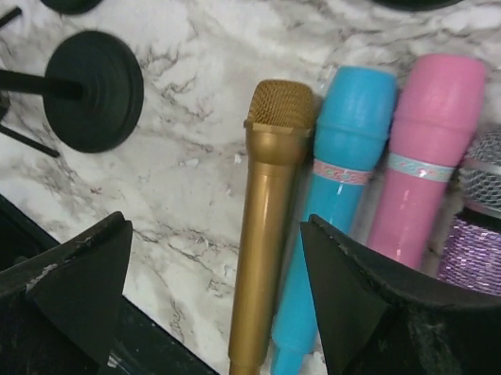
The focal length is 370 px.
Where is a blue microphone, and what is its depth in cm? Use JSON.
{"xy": [353, 122], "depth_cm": 22.2}
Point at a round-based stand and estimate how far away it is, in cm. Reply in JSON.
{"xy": [92, 124], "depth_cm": 33.6}
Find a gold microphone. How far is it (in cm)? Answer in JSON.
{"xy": [279, 122], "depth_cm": 23.7}
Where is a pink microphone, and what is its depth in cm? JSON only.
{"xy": [438, 113], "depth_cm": 20.3}
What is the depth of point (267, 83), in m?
0.245
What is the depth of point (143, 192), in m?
0.341
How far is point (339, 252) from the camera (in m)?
0.101
